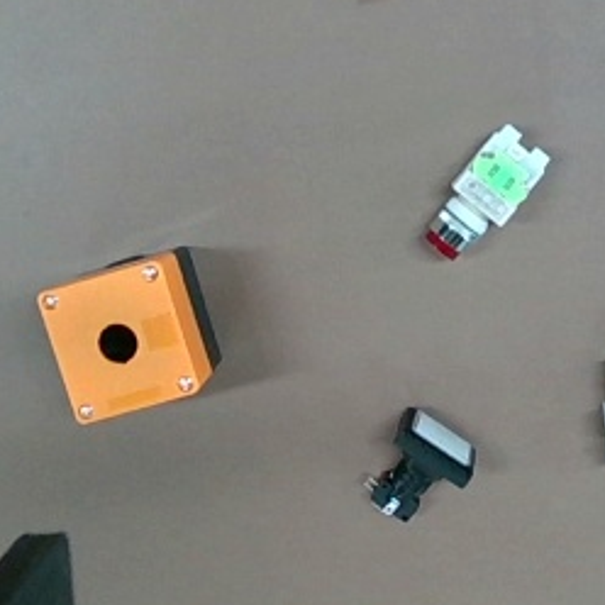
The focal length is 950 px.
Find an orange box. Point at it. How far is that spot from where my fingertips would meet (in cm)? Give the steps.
Where the fingertips would meet: at (358, 551), depth ≈ 16.4 cm
Orange box: at (130, 330), depth ≈ 52.1 cm
Forward = object depth - fingertip depth = 52.1 - 16.4 = 35.7 cm
Right of the fingertips ≈ -14.8 cm
Down from the fingertips ≈ 1.3 cm
Distance = √(forward² + right² + down²) = √(35.7² + (-14.8)² + 1.3²) = 38.7 cm
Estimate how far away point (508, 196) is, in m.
0.544
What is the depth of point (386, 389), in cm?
58.1
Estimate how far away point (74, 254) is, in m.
0.573
